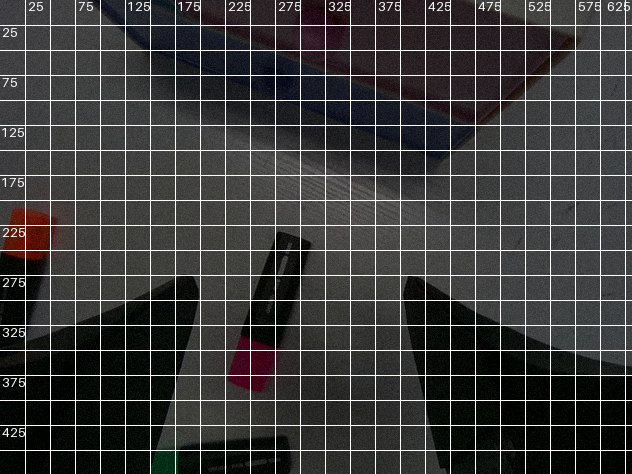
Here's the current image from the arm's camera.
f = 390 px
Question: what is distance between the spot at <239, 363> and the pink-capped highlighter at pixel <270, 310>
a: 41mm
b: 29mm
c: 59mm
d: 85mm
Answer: a

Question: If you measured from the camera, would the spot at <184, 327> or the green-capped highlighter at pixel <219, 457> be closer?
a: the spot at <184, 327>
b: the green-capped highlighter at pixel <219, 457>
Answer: a

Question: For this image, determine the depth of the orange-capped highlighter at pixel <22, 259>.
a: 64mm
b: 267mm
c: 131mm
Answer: b

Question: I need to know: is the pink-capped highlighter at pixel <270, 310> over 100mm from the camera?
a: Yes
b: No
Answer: a

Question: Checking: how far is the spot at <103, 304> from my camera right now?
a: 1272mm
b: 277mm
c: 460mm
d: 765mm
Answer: b

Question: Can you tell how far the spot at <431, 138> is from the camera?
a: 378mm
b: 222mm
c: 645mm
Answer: b

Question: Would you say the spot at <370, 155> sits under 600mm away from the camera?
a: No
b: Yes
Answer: b

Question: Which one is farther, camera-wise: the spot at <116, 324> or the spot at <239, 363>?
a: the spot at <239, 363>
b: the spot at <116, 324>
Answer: a

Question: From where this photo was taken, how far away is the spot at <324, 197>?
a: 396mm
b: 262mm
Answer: b

